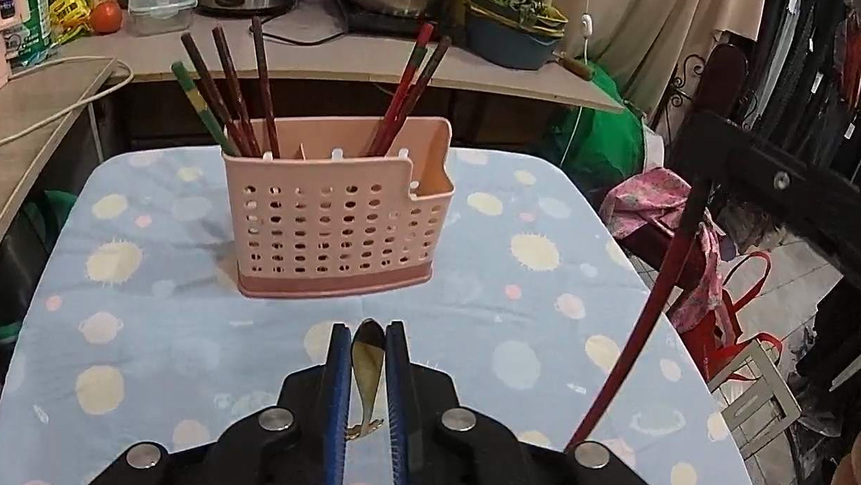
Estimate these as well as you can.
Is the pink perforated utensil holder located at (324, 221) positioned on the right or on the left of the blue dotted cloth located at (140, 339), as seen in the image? right
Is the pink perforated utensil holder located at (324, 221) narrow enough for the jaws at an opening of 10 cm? no
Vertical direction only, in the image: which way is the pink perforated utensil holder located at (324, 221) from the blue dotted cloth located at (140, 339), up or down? up
